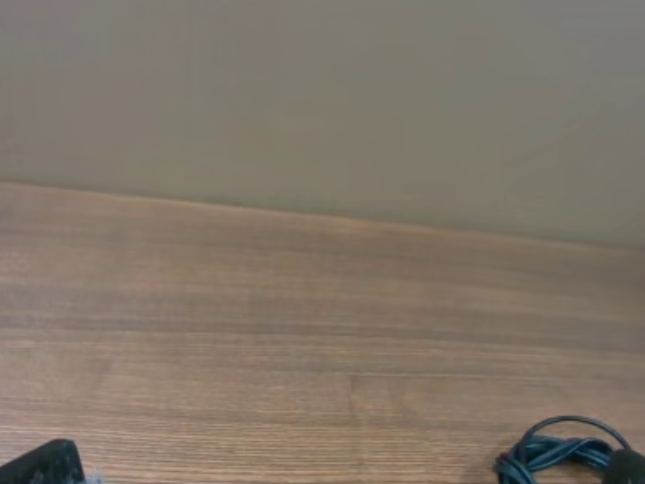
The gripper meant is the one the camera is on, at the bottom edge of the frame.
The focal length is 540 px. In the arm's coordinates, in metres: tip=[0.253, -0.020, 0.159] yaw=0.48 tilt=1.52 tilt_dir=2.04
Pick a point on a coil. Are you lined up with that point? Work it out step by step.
Coil: pixel (547, 478)
Spot straight below the gripper: below the image
Gap right in the image ~ 0.151 m
Gap up in the image ~ 0.165 m
Image right, in the arm's axes = (cos(yaw), sin(yaw)) = (cos(0.48), sin(0.48)) = (0.887, 0.462)
Image up, in the arm's axes = (-sin(yaw), cos(yaw)) = (-0.462, 0.887)
Move = gap right * image right + gap up * image up = 0.151 * (0.887, 0.462) + 0.165 * (-0.462, 0.887) = (0.058, 0.216) m
New position = tip + move = (0.253, -0.020) + (0.058, 0.216) = (0.311, 0.196) m
Distance to move = sqrt(0.058**2 + 0.216**2) = 0.224 m
Lined up (within 0.02 m)? 0.224 >= 0.02, so no
